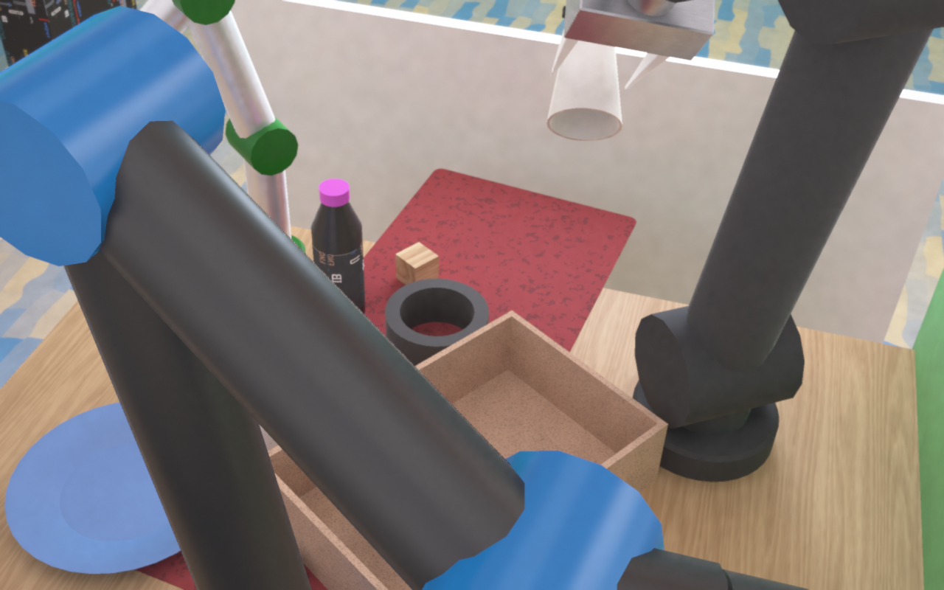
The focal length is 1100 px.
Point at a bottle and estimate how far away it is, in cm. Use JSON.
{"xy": [339, 240], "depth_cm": 110.0}
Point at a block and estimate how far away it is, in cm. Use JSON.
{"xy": [417, 264], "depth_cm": 120.1}
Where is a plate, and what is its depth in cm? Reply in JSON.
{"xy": [88, 498], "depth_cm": 97.9}
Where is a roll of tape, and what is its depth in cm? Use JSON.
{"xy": [432, 308], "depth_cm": 116.8}
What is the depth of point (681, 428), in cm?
102.4
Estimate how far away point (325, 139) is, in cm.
152.1
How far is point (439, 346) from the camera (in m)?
1.081
